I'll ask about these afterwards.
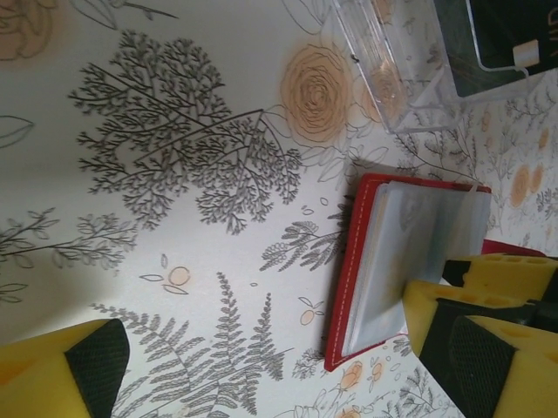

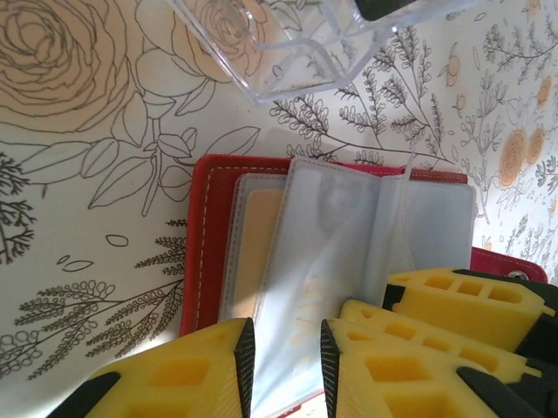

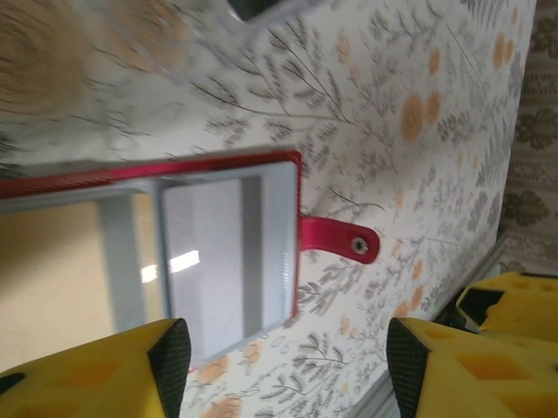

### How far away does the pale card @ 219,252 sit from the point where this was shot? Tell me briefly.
Close to 6.1 in.

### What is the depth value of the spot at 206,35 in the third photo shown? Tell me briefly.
Roughly 5.4 in from the viewpoint.

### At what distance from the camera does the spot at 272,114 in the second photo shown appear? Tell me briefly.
Roughly 4.1 in from the viewpoint.

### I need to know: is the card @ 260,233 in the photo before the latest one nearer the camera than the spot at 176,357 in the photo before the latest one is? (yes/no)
No.

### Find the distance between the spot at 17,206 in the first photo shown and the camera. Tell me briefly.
Maybe 3.5 in.

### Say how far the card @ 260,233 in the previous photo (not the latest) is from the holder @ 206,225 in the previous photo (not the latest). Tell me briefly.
Straight line: 0.7 in.

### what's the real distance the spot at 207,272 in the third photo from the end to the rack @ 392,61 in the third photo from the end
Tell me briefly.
5.2 in or so.

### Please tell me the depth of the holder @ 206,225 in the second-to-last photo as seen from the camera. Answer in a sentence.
The depth is 3.6 in.

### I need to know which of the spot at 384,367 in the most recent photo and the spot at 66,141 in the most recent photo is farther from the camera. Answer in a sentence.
I think the spot at 384,367 in the most recent photo.

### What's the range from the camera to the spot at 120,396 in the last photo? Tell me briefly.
About 2.3 in from the camera.

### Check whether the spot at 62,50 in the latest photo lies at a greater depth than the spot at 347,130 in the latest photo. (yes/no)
No.

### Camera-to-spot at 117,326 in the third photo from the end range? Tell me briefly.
About 3.5 in.

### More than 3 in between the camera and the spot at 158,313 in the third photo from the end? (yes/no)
Yes.

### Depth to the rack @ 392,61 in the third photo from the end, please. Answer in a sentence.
The rack @ 392,61 in the third photo from the end sits about 6.5 in away.

